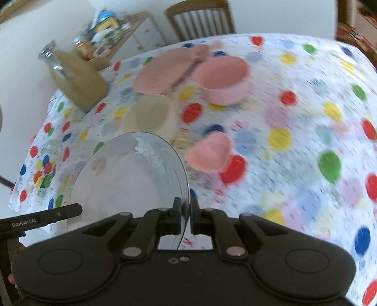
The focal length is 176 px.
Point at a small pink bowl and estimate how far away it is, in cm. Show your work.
Position in the image: (210, 153)
Endpoints: (195, 170), (229, 137)
Size in pixels = sqrt((229 - 195)^2 + (170 - 137)^2) = 47 px
Real size ≈ 7.6 cm
Depth = focal length * real size / size in pixels = 176 * 7.6 / 47 = 28.5 cm
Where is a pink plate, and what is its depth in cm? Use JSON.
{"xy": [162, 71], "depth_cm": 46.4}
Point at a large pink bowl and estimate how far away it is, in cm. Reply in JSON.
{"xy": [224, 80], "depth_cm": 34.1}
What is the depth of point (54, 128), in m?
0.555
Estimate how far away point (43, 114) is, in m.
0.691
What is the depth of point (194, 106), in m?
0.358
